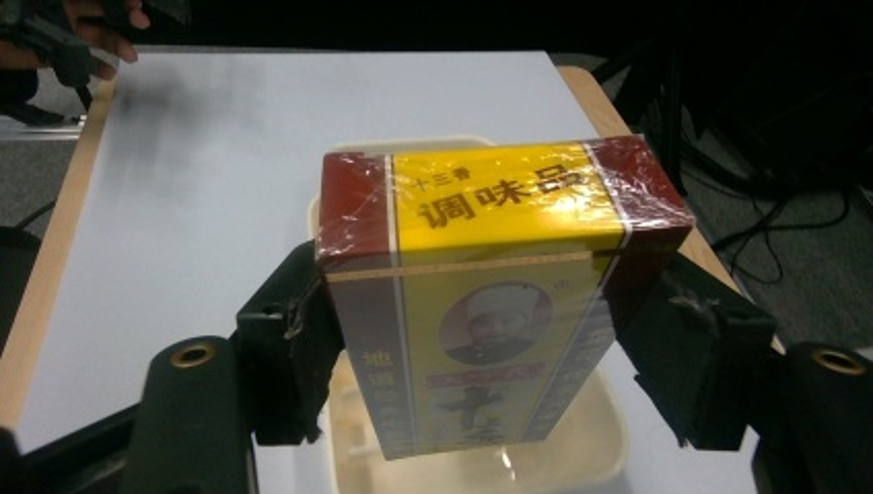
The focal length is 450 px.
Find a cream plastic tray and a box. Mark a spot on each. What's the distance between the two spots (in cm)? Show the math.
Cream plastic tray: pixel (571, 462), depth: about 22.6 cm
Box: pixel (495, 248), depth: about 6.1 cm
Offset in the image plane: about 12.5 cm
Depth offset = 22.6 - 6.1 = 16.5 cm
Straight-line distance = sqrt(offset in the image plane^2 + depth offset^2) = sqrt(12.5^2 + 16.5^2) = 20.7 cm
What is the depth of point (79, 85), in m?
0.306
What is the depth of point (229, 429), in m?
0.051
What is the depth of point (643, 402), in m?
0.323
